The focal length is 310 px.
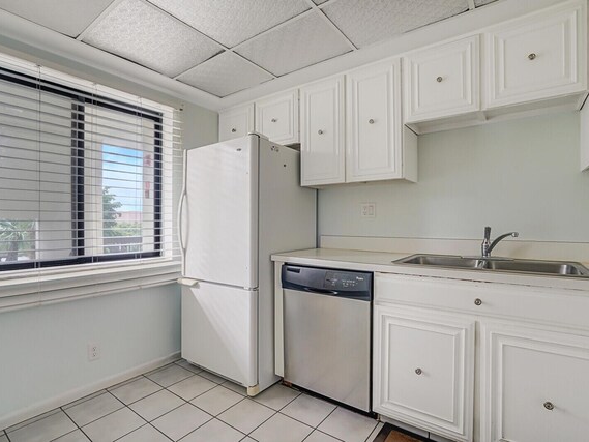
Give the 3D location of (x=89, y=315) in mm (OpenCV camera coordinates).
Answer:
(-1392, 640, 2066)

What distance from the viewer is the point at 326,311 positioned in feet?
6.15

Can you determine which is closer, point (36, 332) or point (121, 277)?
point (36, 332)

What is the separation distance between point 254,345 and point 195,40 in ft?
6.41

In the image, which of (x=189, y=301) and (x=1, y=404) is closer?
(x=1, y=404)

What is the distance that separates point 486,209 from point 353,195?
911mm

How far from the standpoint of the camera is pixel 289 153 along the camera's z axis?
231 cm

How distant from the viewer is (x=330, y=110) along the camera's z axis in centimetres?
223

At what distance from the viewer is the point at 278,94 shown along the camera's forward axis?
2524mm

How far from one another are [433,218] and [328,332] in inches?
41.3

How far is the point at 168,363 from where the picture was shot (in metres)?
2.50

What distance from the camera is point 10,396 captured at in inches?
68.0

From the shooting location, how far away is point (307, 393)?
205 centimetres

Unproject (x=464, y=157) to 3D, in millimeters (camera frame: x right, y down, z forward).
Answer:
(1117, -415, 2023)

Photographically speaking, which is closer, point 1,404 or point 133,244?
point 1,404

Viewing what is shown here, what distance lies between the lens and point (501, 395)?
1388 mm

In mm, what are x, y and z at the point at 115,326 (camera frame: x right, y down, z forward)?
(-1291, 761, 2196)

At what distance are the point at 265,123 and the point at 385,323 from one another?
183cm

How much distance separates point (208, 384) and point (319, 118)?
2.10m

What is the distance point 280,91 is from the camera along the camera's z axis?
2536 mm

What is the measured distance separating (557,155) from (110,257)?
2.97m
